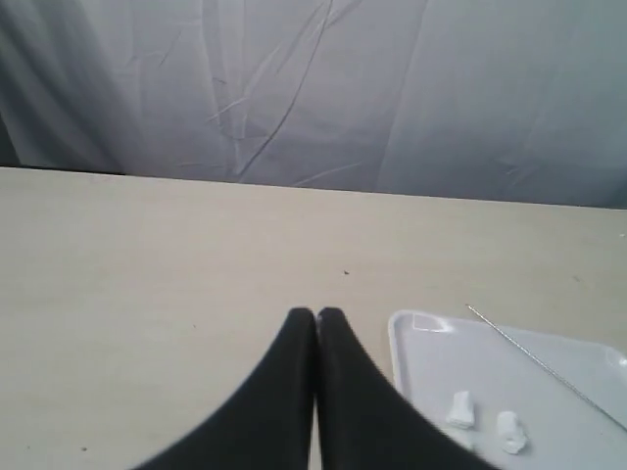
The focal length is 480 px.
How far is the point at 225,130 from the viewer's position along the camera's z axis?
2.547ft

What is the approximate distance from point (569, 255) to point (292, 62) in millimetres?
476

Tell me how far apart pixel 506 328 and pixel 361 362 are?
1.529 ft

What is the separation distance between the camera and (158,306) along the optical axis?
0.45m

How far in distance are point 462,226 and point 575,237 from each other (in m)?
0.18

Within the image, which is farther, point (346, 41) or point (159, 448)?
point (346, 41)

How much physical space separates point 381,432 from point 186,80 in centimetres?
72.2

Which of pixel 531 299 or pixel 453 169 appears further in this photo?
pixel 453 169

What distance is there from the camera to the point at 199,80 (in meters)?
0.72

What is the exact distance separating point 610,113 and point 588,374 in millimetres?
539

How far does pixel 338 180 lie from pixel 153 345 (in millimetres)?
506

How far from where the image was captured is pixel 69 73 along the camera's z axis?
73.2 cm

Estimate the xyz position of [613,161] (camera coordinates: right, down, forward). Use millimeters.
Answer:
(549, -95, 888)

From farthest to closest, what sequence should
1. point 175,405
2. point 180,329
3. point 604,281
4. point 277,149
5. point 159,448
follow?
1. point 277,149
2. point 604,281
3. point 180,329
4. point 175,405
5. point 159,448

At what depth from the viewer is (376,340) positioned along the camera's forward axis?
18.23 inches

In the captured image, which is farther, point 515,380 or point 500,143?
point 500,143

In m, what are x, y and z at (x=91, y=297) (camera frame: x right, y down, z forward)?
(-0.201, 0.077, 0.442)

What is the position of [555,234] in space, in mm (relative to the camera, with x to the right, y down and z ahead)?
(353, 31, 704)

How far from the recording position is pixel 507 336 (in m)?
0.49

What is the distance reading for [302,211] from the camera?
24.84 inches

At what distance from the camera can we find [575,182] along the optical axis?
0.91 m

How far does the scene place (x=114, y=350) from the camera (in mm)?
400

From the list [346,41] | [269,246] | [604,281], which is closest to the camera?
[269,246]
